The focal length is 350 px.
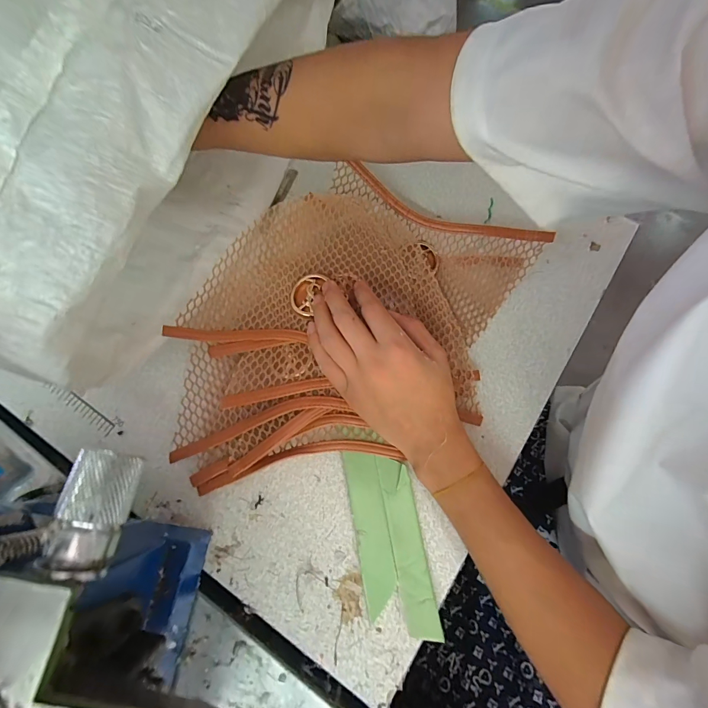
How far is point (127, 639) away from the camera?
0.19 m

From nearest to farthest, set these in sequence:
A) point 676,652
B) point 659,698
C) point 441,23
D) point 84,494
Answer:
point 84,494 → point 659,698 → point 676,652 → point 441,23

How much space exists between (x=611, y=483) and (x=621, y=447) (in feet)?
0.10

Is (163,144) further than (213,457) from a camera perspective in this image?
No

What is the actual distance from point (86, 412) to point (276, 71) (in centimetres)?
32.7

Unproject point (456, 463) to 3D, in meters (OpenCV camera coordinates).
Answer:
(0.079, 0.084, 0.269)

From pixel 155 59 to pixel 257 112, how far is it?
0.231ft

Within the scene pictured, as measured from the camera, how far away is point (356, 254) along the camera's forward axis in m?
0.34

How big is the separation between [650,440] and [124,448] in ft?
1.34

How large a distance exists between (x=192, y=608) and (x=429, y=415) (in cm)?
24.2

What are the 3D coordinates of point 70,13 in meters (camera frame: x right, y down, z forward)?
(-0.180, -0.216, 0.222)

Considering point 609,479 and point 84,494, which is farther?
point 609,479

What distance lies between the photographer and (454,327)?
1.100ft

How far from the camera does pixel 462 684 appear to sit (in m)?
0.38

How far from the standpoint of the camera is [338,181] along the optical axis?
13.79 inches

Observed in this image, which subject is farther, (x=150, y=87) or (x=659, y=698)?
(x=150, y=87)

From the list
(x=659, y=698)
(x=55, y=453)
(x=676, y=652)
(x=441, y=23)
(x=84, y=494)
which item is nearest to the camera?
(x=84, y=494)

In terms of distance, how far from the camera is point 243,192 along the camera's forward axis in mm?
365

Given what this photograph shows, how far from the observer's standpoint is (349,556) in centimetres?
29.7

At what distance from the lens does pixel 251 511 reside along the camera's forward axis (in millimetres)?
303

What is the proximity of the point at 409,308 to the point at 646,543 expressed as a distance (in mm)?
247

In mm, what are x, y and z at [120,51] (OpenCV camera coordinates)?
(-155, -201, 233)

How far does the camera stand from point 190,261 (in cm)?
34.7
